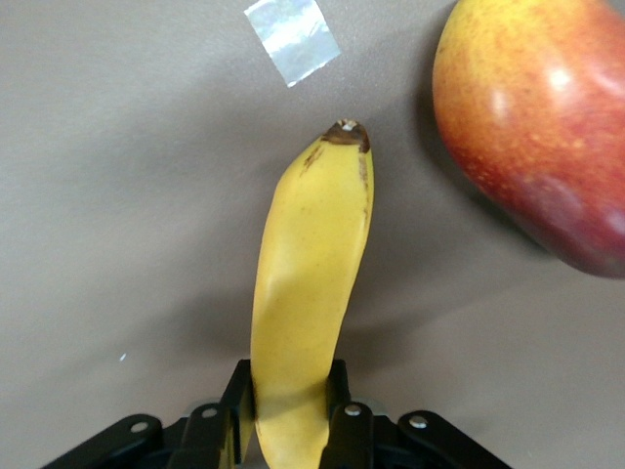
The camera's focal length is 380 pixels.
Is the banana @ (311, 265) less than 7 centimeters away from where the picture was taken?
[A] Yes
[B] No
B
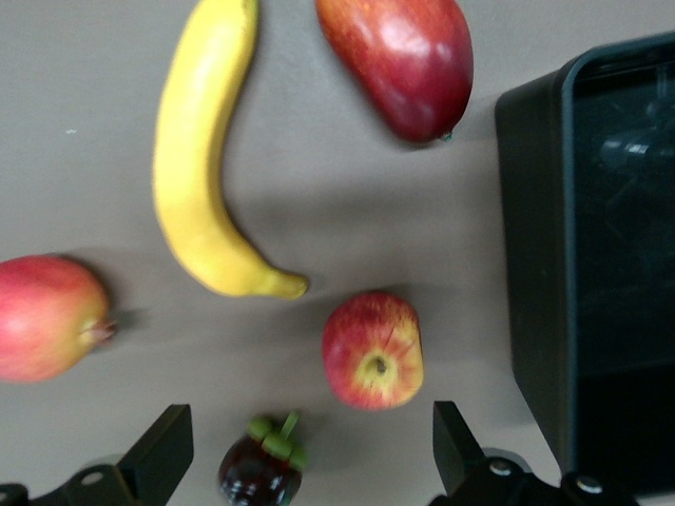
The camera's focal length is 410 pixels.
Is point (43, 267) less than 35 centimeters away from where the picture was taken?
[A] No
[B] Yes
B
